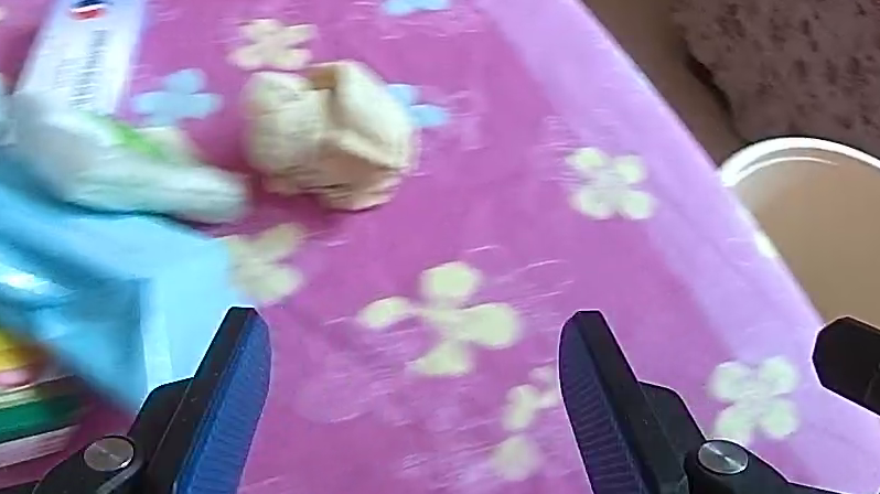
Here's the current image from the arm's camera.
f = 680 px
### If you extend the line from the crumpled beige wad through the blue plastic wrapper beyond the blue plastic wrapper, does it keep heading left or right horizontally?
Left.

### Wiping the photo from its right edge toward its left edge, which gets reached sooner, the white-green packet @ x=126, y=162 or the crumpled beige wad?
The crumpled beige wad.

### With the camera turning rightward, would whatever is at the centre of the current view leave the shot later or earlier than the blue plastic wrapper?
Later.

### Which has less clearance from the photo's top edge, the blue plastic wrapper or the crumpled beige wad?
The crumpled beige wad.

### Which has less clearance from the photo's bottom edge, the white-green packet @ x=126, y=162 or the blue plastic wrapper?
The blue plastic wrapper.

